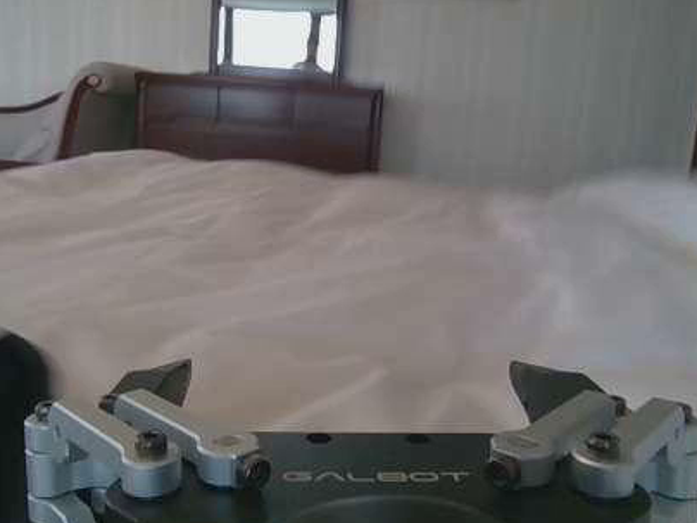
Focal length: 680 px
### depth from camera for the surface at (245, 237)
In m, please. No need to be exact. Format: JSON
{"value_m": 0.77}

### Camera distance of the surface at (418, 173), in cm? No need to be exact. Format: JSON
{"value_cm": 356}

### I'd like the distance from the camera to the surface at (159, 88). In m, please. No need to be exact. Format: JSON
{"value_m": 3.10}

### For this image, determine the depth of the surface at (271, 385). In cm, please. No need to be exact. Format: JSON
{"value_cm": 41}

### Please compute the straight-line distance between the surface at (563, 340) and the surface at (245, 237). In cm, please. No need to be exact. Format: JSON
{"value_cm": 38}

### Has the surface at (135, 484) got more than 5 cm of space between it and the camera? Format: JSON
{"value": true}

